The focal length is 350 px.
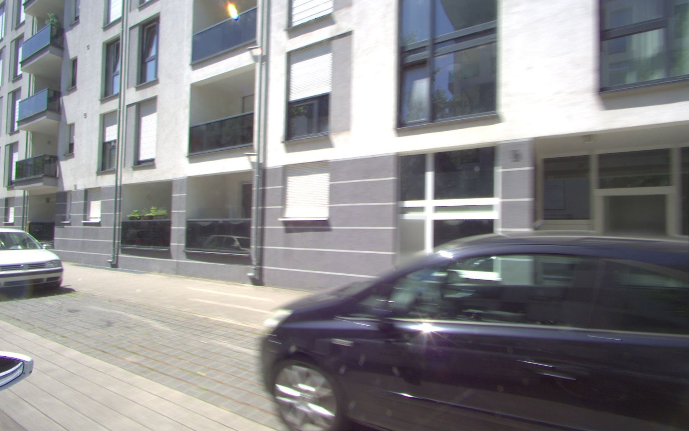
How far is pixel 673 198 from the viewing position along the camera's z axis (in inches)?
277

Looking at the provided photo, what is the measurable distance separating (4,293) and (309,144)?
7363mm

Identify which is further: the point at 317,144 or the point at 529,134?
the point at 317,144

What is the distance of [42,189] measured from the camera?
16965 millimetres

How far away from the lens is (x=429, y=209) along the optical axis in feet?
23.4

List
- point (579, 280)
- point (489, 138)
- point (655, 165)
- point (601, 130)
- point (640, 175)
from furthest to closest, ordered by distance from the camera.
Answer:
point (640, 175)
point (655, 165)
point (489, 138)
point (601, 130)
point (579, 280)

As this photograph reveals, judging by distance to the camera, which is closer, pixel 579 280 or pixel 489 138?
pixel 579 280

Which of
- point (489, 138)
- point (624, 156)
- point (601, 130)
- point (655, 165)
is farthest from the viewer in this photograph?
point (655, 165)

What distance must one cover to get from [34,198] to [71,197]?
394cm

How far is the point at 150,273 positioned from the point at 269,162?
17.8 feet

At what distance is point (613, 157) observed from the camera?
8.12 meters

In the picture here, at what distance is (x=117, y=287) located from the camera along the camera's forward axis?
8.57m

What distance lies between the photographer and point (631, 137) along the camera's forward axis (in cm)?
666

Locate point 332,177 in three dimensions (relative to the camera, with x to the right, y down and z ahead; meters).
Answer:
(-0.28, -0.99, 8.23)

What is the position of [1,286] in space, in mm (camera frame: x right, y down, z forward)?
(-7067, 1272, 7249)

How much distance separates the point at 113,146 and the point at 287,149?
9245 millimetres

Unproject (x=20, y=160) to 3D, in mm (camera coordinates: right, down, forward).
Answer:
(-17730, -3255, 19230)

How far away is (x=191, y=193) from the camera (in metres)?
11.2

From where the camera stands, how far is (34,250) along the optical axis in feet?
26.3

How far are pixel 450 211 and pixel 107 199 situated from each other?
13164 millimetres

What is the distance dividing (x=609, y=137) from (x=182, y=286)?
9873 millimetres

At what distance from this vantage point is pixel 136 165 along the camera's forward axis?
12658 mm

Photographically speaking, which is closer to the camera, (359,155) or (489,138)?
(489,138)
